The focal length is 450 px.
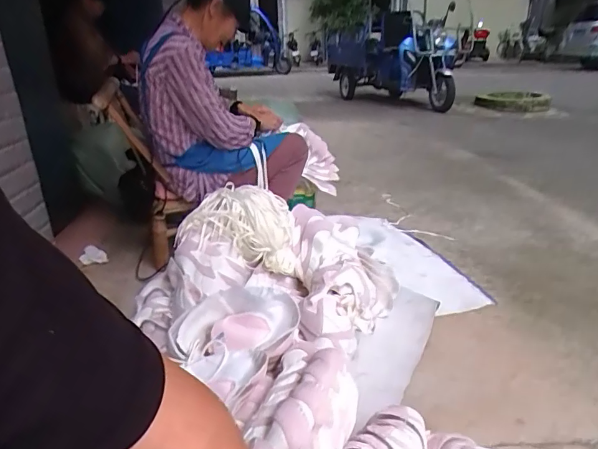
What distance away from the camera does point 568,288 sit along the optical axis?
4.642ft

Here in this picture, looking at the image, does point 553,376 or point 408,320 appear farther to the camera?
point 408,320

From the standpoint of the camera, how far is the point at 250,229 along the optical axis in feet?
3.73

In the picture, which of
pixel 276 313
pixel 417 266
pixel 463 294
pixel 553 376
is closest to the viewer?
pixel 276 313

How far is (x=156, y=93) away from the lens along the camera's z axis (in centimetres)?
131.6

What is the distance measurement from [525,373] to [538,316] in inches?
12.76

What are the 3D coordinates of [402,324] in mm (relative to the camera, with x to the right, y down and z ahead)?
(278, 268, 1215)

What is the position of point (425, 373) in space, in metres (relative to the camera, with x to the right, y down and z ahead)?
(0.296, 0.350, 1.064)

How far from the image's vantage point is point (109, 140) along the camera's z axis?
1783 millimetres

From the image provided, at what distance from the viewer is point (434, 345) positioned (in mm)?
1179

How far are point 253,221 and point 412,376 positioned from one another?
53.0 cm

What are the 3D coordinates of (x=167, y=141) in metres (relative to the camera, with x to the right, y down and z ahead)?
(-0.400, -0.251, 1.379)

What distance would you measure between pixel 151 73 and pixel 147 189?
1.206 ft

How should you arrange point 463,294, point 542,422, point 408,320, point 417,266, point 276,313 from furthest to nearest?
1. point 417,266
2. point 463,294
3. point 408,320
4. point 542,422
5. point 276,313

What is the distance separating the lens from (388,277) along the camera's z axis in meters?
1.32

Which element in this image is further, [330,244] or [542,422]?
[330,244]

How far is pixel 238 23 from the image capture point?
1.35m

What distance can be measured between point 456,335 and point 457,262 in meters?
0.45

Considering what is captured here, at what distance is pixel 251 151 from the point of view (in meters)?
1.45

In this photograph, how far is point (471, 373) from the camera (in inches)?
41.64

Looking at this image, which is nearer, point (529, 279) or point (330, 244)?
point (330, 244)

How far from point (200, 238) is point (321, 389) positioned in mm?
632

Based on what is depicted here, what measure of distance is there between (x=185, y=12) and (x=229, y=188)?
593 millimetres
